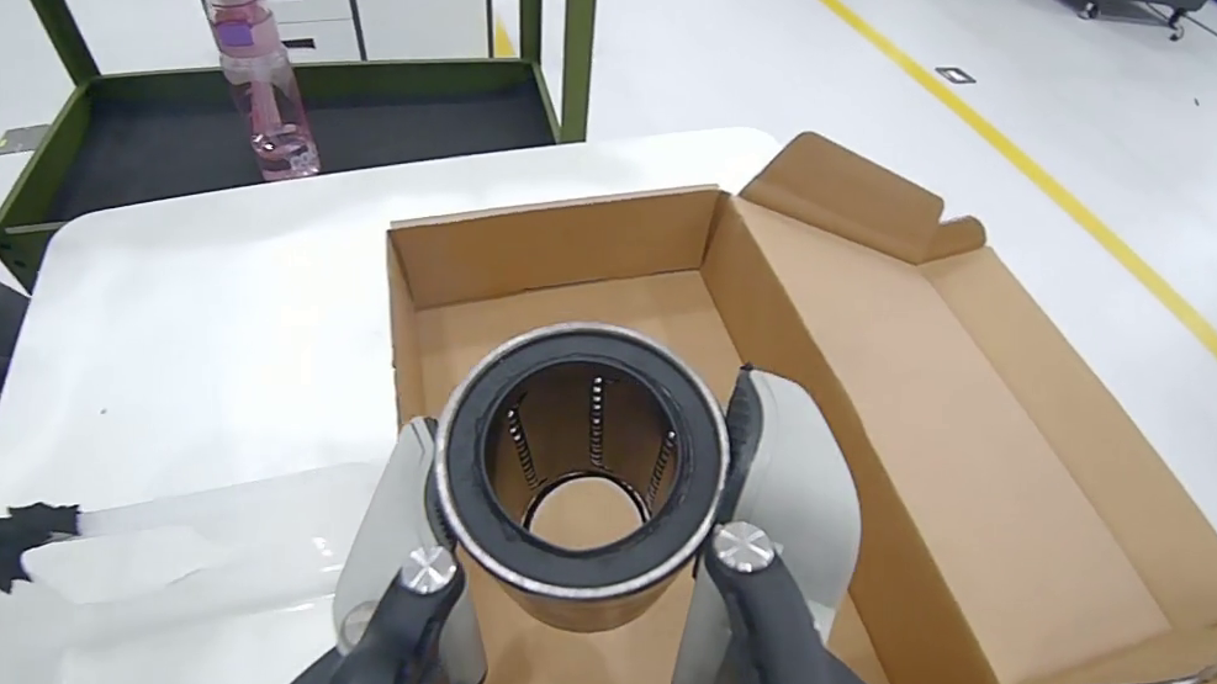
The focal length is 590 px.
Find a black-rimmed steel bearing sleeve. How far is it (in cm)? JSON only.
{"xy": [583, 572], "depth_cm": 9.7}
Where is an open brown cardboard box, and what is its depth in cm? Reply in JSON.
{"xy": [559, 263], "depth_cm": 39.3}
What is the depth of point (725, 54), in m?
1.943
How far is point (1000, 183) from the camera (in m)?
1.636
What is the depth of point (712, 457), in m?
0.103
